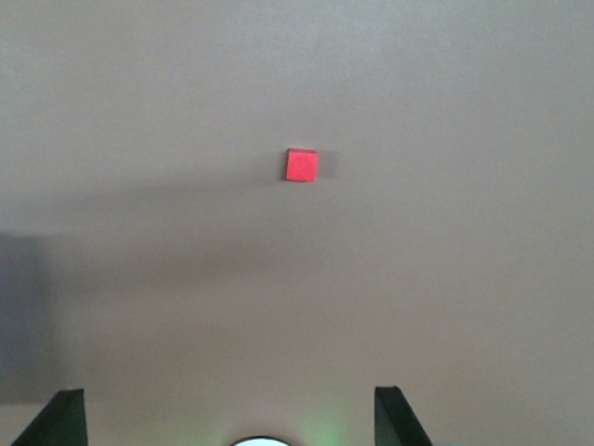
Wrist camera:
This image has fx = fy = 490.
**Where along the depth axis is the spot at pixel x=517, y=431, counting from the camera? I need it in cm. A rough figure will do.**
Around 76 centimeters.

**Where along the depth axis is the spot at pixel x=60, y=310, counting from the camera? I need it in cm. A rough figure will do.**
Around 68 centimeters.

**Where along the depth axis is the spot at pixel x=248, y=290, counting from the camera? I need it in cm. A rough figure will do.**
Around 68 centimeters.

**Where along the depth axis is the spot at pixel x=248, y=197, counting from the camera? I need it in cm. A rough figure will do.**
Around 65 centimeters.

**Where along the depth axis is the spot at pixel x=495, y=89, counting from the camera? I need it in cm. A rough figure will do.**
Around 62 centimeters.

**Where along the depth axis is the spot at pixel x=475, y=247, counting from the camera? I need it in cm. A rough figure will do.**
Around 68 centimeters.

